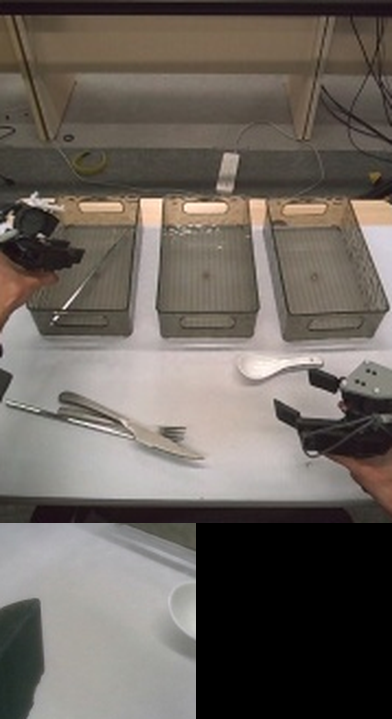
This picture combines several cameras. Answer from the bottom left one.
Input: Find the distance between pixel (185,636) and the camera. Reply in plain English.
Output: Pixel (185,636) sits about 0.222m away.
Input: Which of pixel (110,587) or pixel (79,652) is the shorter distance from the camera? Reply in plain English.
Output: Should be pixel (79,652).
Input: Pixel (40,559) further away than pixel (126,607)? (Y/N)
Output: Y
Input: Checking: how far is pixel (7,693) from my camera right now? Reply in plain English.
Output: Roughly 0.077m.
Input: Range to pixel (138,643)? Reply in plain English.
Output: I'd estimate 0.227m.
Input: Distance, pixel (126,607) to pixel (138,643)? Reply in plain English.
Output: Roughly 0.034m.
